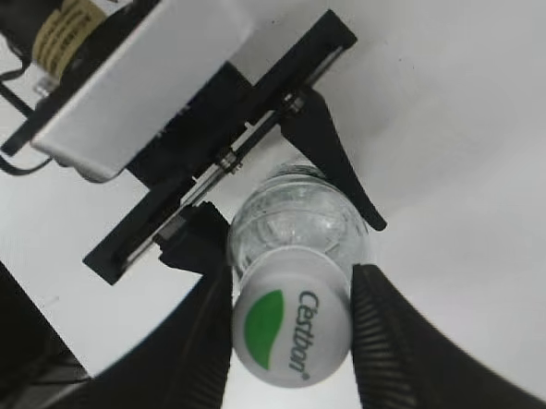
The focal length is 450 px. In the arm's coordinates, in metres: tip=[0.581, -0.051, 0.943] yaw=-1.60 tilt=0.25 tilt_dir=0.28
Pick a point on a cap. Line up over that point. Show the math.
Cap: pixel (290, 330)
Spot straight below the gripper: (293, 299)
Error right in the picture ≈ -0.001 m
Error up in the picture ≈ -0.006 m
Picture right, in the arm's axes = (cos(yaw), sin(yaw)) = (cos(-1.60), sin(-1.60)) = (-0.029, -1.000)
Picture up, in the arm's axes = (-sin(yaw), cos(yaw)) = (1.000, -0.029)
Move = error right × picture right + error up × picture up = -0.001 × (-0.029, -1.000) + (-0.006) × (1.000, -0.029) = (-0.006, 0.001) m
Target = tip + move = (0.581, -0.051) + (-0.006, 0.001) = (0.575, -0.050) m
Distance to move = √((-0.006)² + 0.001²) = 0.006 m
Lined up before the move (within 0.02 m)? 0.006 < 0.02, so yes
